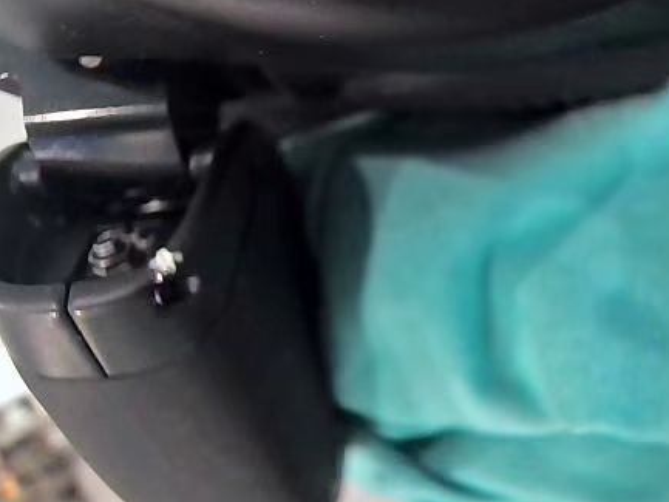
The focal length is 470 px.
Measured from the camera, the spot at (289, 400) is 7 centimetres away.
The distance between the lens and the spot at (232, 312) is 6 centimetres.
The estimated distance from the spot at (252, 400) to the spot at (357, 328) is 2 centimetres.
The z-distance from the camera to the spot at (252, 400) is 7 centimetres.
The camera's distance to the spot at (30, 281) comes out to 6 centimetres.
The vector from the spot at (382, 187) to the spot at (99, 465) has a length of 6 centimetres.
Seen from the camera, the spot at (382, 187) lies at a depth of 7 centimetres.
